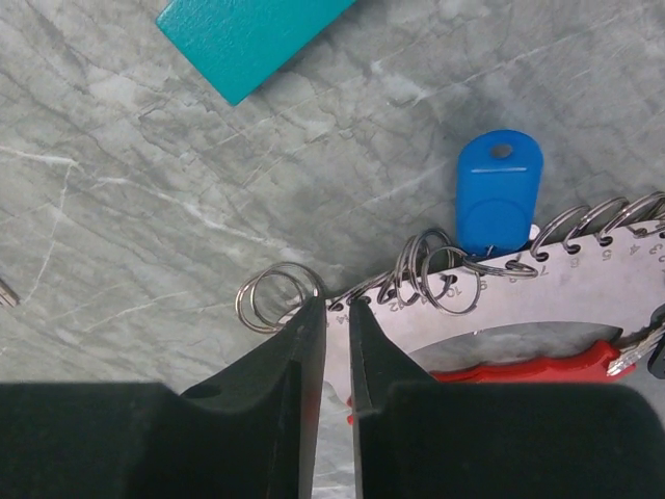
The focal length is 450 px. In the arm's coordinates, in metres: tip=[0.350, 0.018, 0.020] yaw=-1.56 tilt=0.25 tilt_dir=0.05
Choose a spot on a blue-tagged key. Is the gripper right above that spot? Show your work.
Blue-tagged key: at (502, 158)
Where the gripper would land: (337, 277)
Error right in the image ≈ 0.047 m
Error up in the image ≈ 0.051 m
Image right, in the arm's axes = (cos(yaw), sin(yaw)) = (cos(-1.56), sin(-1.56)) = (0.011, -1.000)
Image up, in the arm's axes = (-sin(yaw), cos(yaw)) = (1.000, 0.011)
Move = error right · image right + error up · image up = 0.047 · (0.011, -1.000) + 0.051 · (1.000, 0.011) = (0.052, -0.046) m
New position = tip + move = (0.350, 0.018) + (0.052, -0.046) = (0.402, -0.028) m
Length of the move = √(0.052² + (-0.046)²) = 0.069 m
Lined up (within 0.02 m)? 0.069 ≥ 0.02, so no
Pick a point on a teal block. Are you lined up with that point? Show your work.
Teal block: at (236, 36)
Where the gripper would land: (337, 277)
Error right in the image ≈ -0.020 m
Error up in the image ≈ 0.081 m
Image right, in the arm's axes = (cos(yaw), sin(yaw)) = (cos(-1.56), sin(-1.56)) = (0.011, -1.000)
Image up, in the arm's axes = (-sin(yaw), cos(yaw)) = (1.000, 0.011)
Move = error right · image right + error up · image up = -0.020 · (0.011, -1.000) + 0.081 · (1.000, 0.011) = (0.081, 0.021) m
New position = tip + move = (0.350, 0.018) + (0.081, 0.021) = (0.431, 0.039) m
Length of the move = √(0.081² + 0.021²) = 0.084 m
Lined up (within 0.02 m)? 0.084 ≥ 0.02, so no
